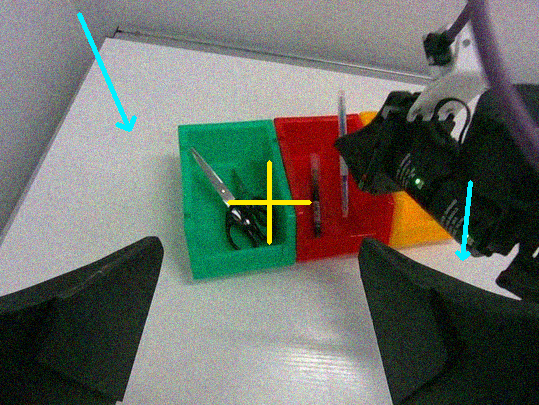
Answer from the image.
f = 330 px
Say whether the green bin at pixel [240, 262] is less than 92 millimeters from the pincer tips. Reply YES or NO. NO
